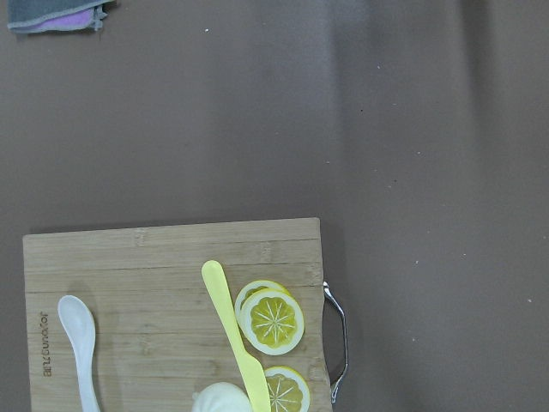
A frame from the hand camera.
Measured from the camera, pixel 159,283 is 0.41 m away.
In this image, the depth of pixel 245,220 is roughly 0.41 m.
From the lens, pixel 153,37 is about 0.43 m away.
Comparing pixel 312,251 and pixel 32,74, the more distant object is pixel 32,74.
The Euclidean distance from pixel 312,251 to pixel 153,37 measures 0.29 m.
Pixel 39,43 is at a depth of 0.46 m.
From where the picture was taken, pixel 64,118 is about 0.45 m away.
